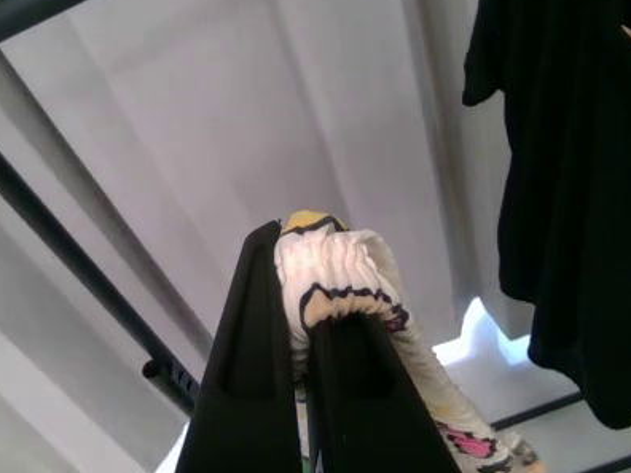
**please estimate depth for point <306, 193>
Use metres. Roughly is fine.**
I'd say 0.83 metres.

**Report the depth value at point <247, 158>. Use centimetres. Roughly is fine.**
Point <247, 158> sits about 77 centimetres away.

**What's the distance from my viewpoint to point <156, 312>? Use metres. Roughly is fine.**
About 0.96 metres.

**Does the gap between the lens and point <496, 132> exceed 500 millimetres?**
yes

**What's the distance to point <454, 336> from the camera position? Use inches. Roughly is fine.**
It's 46 inches away.

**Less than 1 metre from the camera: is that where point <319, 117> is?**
yes

